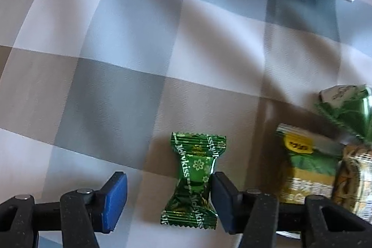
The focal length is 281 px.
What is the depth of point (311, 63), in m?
0.18
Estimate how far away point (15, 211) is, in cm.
8.4
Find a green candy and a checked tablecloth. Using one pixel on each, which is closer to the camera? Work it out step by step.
Green candy: pixel (194, 180), depth ≈ 14.9 cm
Checked tablecloth: pixel (91, 77), depth ≈ 18.6 cm
Compare the depths: 14.9 < 18.6
Closer to the camera: green candy
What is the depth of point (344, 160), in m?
0.15
